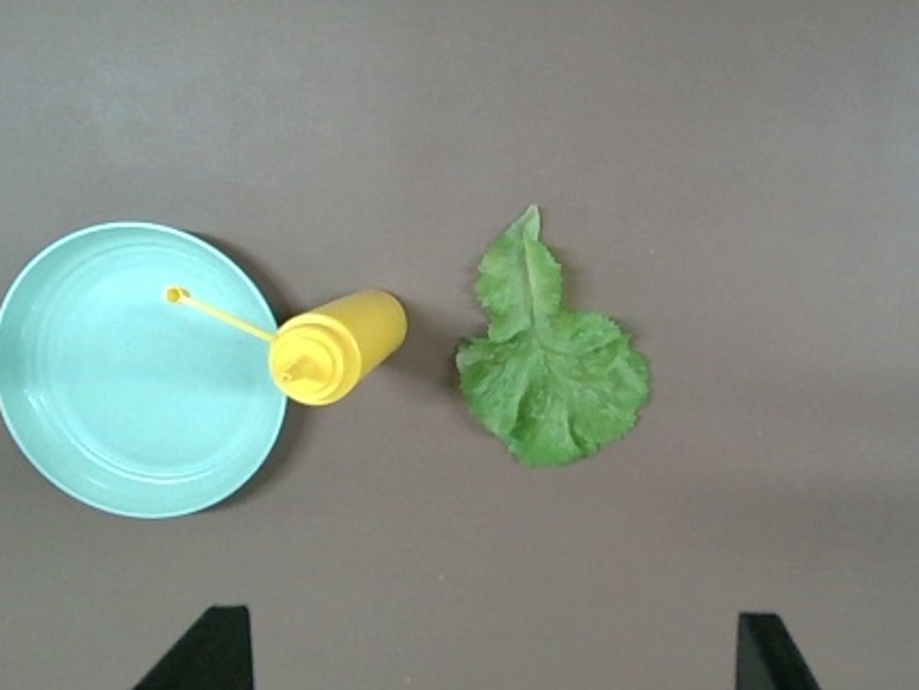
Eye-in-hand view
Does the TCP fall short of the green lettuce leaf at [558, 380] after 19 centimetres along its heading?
yes
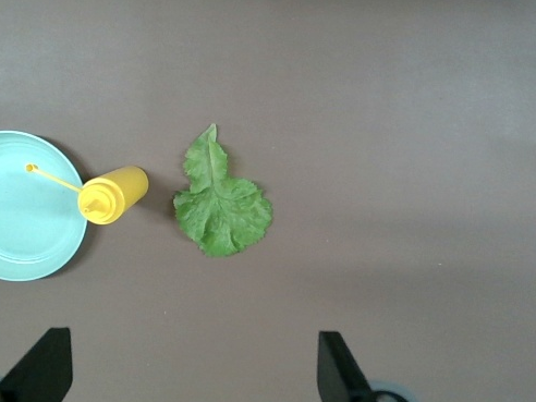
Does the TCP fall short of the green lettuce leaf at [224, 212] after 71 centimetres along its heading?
no
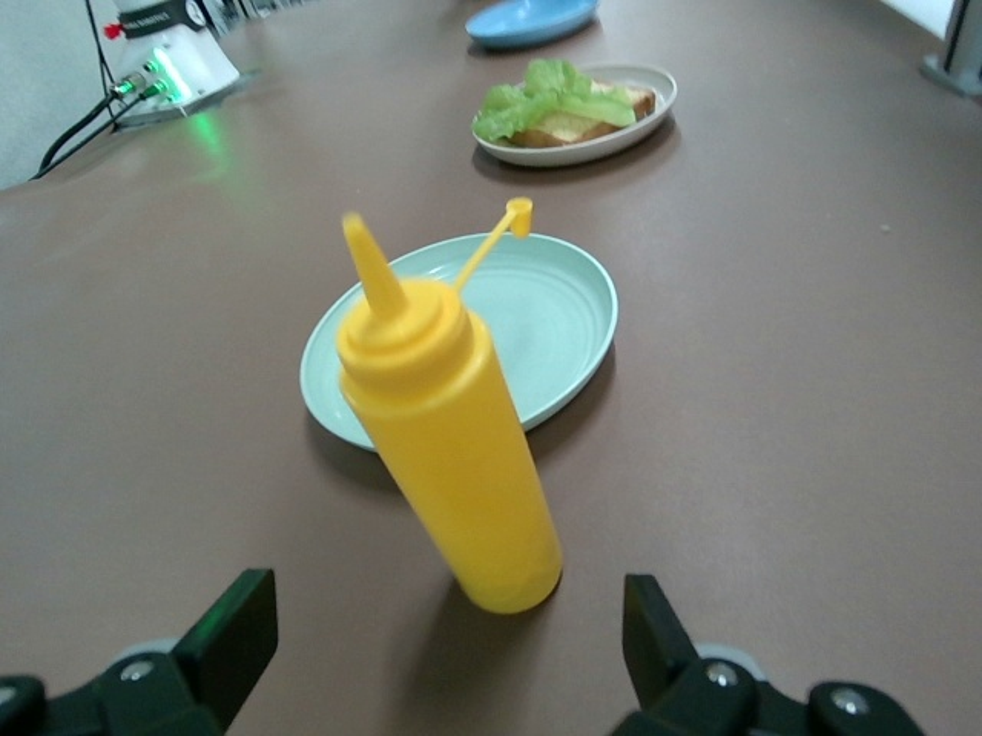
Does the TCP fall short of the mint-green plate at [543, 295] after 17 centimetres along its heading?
yes
